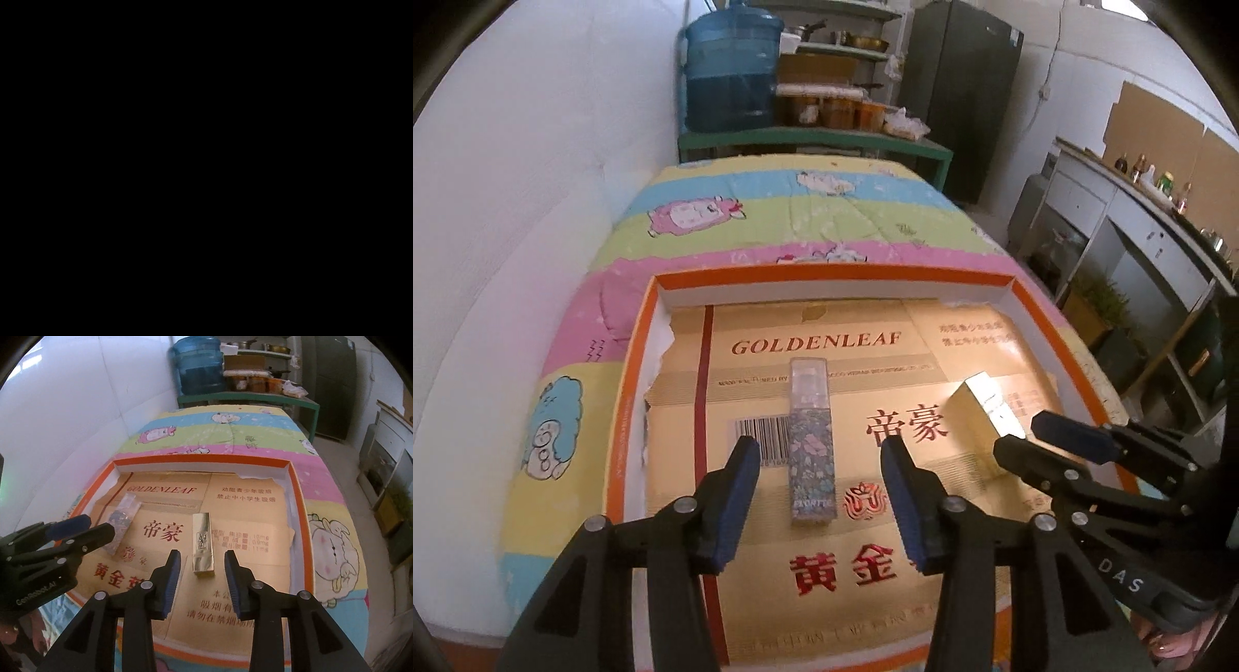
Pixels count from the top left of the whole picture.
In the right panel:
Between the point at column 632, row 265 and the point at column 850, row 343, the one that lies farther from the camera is the point at column 632, row 265.
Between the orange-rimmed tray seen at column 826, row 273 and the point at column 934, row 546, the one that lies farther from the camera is the orange-rimmed tray seen at column 826, row 273.
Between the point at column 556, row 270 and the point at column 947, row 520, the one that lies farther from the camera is the point at column 556, row 270.
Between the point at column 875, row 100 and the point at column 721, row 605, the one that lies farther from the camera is the point at column 875, row 100.
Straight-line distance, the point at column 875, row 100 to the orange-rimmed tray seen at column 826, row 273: two hundred two centimetres.
